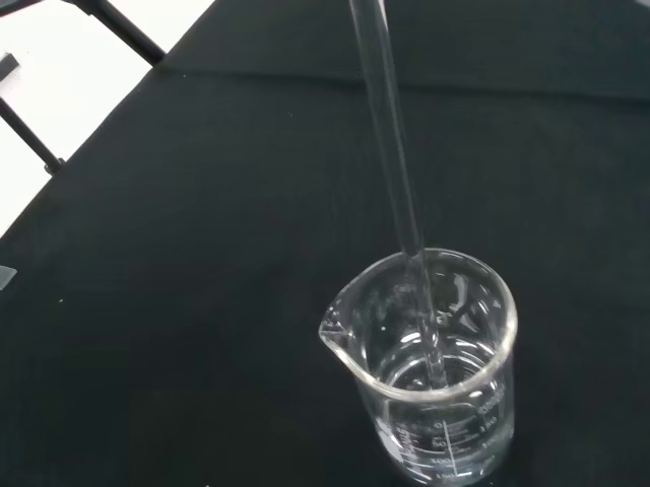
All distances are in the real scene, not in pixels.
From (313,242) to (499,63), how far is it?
8.12 inches

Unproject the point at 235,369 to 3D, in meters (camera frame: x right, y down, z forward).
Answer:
(-0.052, 0.071, 0.350)

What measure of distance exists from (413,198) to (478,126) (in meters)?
0.08

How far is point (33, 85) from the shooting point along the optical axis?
201.3 centimetres

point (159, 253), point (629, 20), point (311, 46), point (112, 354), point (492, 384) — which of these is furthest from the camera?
point (311, 46)

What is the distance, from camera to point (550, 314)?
0.33 meters

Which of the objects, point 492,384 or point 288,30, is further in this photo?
point 288,30

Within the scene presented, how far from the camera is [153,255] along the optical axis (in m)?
0.42

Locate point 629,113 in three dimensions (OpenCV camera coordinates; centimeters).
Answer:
(19.5, -8.5, 40.5)

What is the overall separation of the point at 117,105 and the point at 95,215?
13.9 cm

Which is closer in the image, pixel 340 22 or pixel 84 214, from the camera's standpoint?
pixel 84 214

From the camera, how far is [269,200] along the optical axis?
433 mm

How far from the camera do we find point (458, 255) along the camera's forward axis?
0.799ft

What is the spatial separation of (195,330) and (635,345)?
24.0 cm

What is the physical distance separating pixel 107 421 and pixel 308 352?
118 mm

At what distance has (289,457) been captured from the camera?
12.20 inches

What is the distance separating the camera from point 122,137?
52.5cm

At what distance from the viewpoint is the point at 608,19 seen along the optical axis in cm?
47.2

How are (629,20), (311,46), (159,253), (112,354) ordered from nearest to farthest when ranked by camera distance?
(112,354) < (159,253) < (629,20) < (311,46)

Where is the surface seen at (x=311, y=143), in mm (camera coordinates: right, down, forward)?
(-12, -75, 462)

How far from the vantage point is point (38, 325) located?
409 mm

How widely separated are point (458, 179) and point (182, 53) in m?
0.32
